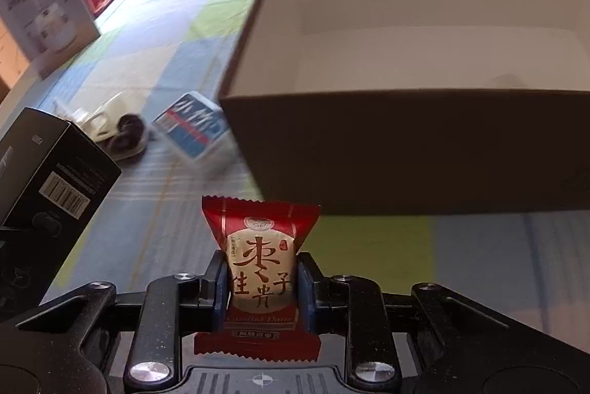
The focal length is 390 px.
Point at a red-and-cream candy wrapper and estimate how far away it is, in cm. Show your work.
Position in the image: (261, 236)
Endpoints: (256, 358), (265, 201)
Size in the image = sqrt((265 - 256)**2 + (358 - 201)**2) = 157 px
Actual size ~ 5.7 cm
Distance = focal length * actual size / size in the image = 390 * 5.7 / 157 = 14.2 cm
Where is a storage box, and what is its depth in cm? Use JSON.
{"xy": [483, 71], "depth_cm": 32.5}
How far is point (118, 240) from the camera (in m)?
0.32
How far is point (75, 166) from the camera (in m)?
0.17
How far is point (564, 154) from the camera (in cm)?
17.7
